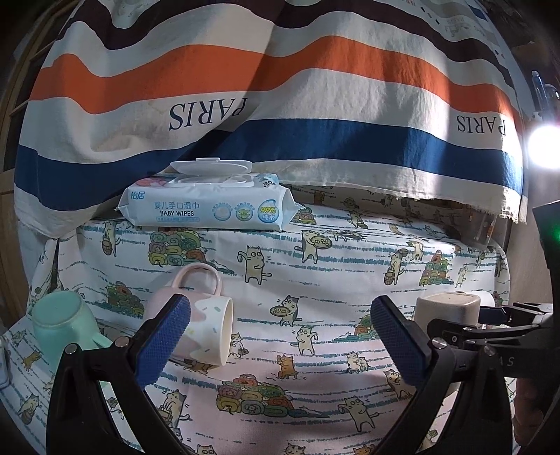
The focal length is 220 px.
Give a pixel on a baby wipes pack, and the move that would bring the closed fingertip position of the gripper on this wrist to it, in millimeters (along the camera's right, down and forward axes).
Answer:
(206, 206), offset (-76, -63, 87)

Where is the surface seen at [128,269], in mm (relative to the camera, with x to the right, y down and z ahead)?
(-198, 48, 231)

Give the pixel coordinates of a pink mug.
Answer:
[195,315]

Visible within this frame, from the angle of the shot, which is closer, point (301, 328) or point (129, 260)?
point (129, 260)

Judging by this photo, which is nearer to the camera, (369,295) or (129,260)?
(129,260)

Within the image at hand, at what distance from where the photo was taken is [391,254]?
268 mm

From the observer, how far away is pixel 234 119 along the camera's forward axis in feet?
0.936

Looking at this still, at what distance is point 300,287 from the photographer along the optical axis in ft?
0.867

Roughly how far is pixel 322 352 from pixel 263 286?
0.402 feet

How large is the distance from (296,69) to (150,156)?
0.231 meters

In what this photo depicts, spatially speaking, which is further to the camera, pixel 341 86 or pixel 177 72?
pixel 341 86

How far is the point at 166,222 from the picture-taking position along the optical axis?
0.716 feet

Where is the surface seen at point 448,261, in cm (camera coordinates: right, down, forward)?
(29.9, 4.9, 28.9)

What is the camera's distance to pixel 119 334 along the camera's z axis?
0.676 ft

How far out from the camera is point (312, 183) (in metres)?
0.322

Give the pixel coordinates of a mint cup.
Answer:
(63,321)

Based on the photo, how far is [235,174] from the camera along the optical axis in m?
0.260

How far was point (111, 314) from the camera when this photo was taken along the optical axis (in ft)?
0.803

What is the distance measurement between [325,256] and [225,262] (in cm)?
12.2

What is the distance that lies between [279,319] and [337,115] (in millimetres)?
299
